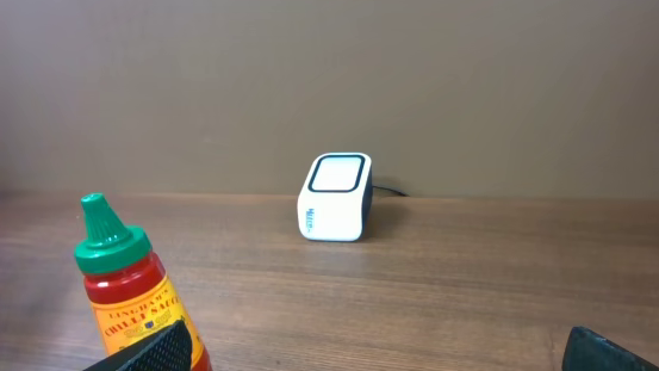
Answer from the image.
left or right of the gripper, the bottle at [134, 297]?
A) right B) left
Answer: B)
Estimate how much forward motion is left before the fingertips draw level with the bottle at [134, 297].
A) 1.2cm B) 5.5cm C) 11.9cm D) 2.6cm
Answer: C)
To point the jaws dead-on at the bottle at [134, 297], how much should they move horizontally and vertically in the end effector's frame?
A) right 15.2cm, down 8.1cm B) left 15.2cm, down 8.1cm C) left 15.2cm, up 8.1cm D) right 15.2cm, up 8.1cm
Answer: B)
